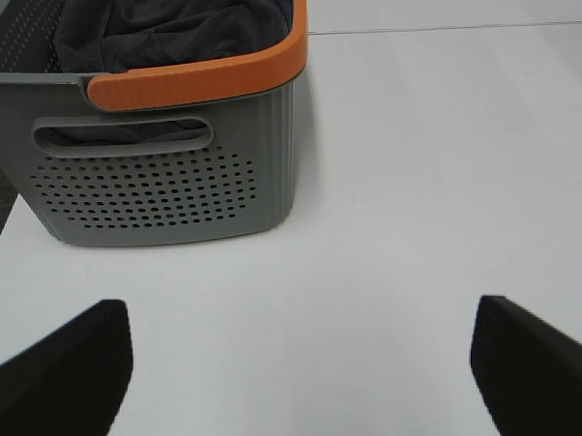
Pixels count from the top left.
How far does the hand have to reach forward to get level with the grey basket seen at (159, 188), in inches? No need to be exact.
About 10 inches, forward only.
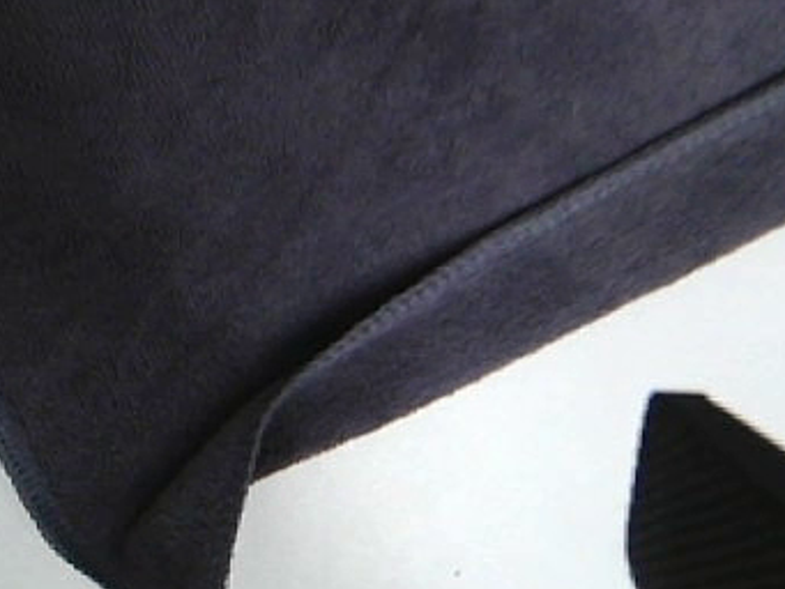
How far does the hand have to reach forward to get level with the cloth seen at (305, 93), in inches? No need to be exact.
About 5 inches, forward only.
